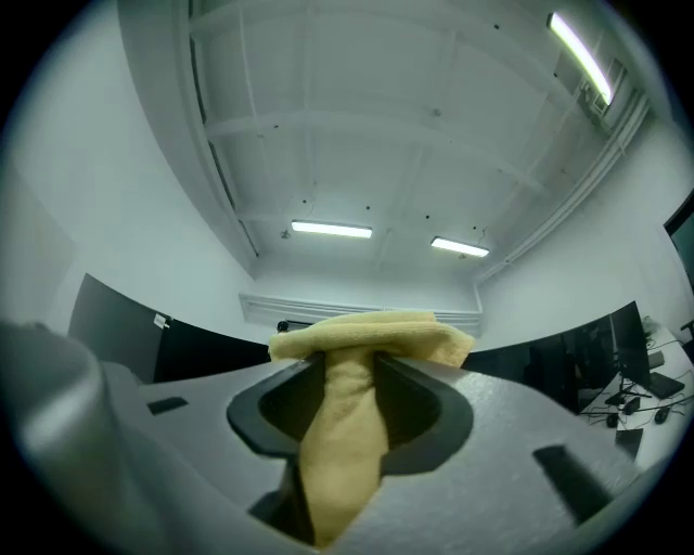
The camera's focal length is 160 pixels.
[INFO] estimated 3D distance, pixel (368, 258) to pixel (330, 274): 1.0m
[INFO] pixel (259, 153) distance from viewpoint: 2.0m
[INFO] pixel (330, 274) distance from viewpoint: 3.7m
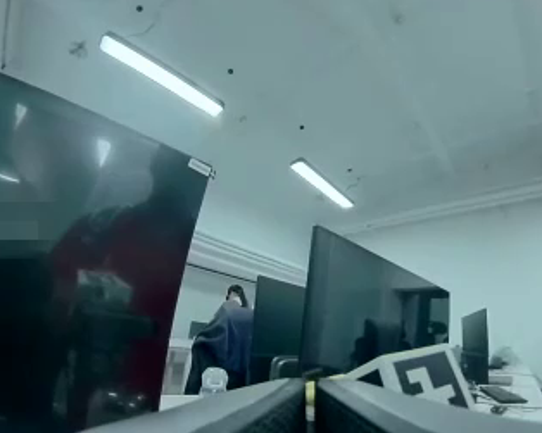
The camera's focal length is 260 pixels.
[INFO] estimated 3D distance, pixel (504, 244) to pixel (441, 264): 0.9m
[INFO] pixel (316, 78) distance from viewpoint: 2.6m
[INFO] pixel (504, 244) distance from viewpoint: 2.6m
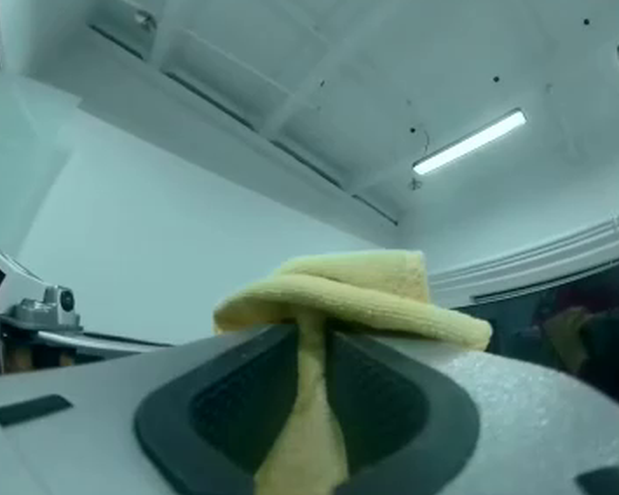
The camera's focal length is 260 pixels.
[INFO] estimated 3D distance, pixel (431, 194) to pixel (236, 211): 3.0m
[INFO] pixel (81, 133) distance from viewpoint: 1.7m
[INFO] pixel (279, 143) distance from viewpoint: 3.3m
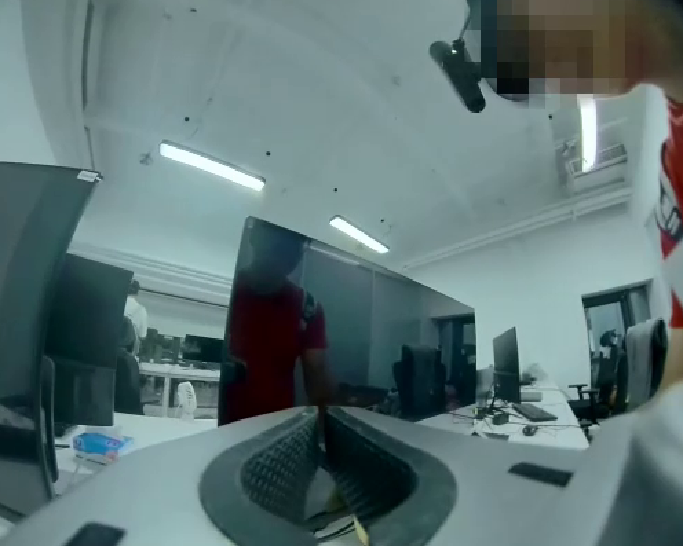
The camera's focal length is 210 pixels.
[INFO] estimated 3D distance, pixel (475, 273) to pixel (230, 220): 4.3m
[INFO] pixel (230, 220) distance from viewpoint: 3.4m
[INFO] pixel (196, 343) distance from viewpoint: 2.5m
